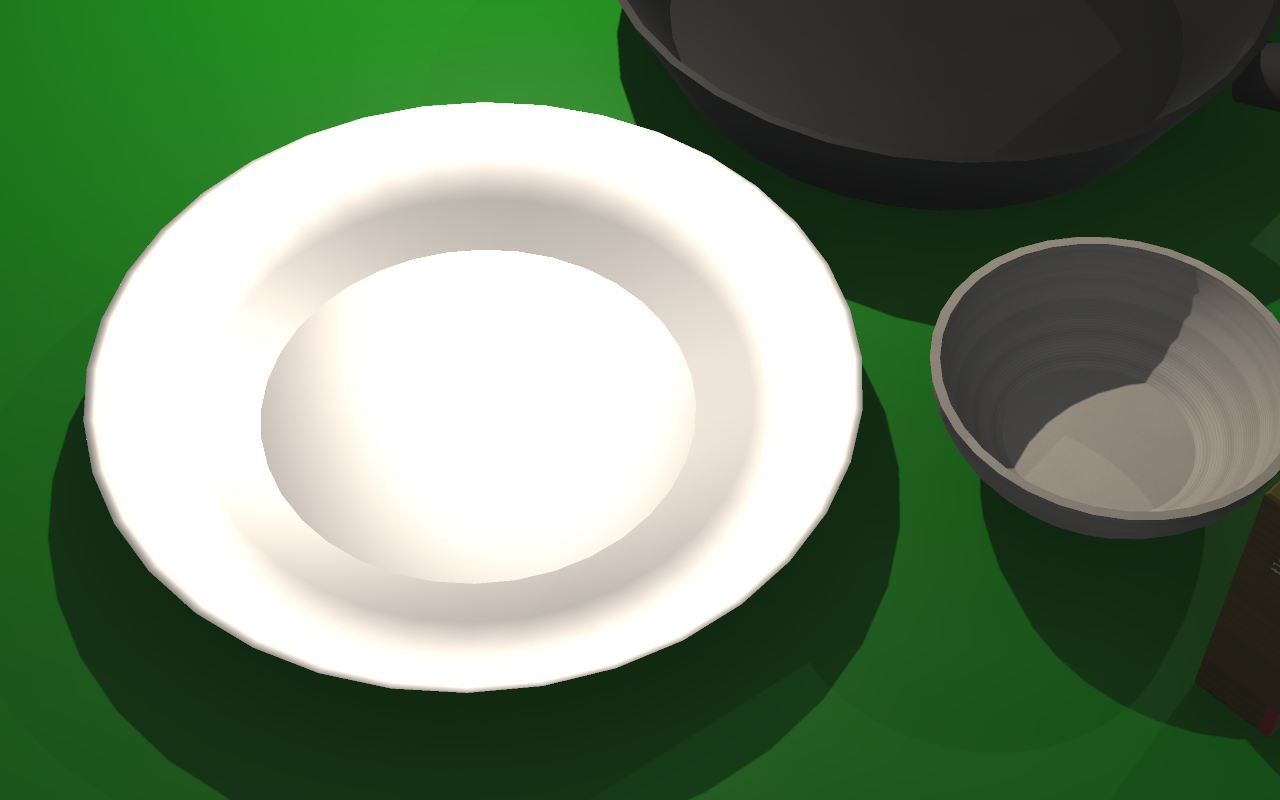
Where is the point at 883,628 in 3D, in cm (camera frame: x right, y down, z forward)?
(7.0, 6.5, 62.6)

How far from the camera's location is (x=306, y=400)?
2.208 ft

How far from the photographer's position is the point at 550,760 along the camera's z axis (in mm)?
596

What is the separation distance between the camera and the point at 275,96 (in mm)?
768

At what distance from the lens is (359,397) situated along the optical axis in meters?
0.67

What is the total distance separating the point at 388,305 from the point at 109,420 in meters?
0.10

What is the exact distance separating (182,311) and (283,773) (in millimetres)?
162

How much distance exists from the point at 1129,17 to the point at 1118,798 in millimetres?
324

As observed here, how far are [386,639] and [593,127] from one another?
0.680ft

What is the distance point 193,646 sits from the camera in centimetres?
61.9

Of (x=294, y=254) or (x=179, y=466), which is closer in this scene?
(x=179, y=466)

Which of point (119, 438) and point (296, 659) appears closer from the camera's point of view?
point (296, 659)

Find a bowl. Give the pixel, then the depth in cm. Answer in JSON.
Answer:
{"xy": [1111, 386], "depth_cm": 68.0}

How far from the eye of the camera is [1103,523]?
61.1 centimetres

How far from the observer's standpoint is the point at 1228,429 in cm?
66.1

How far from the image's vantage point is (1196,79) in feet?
2.47

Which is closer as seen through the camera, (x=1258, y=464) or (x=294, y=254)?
(x=1258, y=464)

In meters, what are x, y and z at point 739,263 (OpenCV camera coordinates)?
(0.032, -0.044, 0.697)
